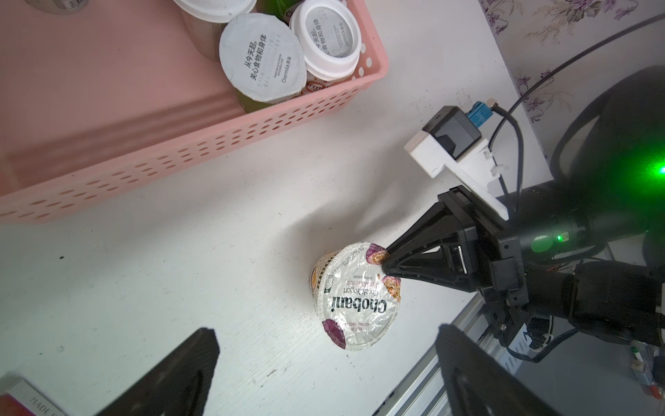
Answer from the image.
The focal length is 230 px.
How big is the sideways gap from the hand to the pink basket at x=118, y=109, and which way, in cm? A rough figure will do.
left by 19 centimeters
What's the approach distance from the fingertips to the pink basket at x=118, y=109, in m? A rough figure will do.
about 0.17 meters
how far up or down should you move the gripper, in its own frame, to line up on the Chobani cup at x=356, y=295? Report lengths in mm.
down by 77 millimeters
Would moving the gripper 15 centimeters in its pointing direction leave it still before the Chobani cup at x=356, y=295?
no
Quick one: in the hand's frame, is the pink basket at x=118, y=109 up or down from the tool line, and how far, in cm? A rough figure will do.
up by 7 centimeters
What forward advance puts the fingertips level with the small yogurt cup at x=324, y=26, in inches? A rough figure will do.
about 8 inches
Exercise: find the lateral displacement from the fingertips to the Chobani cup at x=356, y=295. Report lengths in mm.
right by 26 millimeters
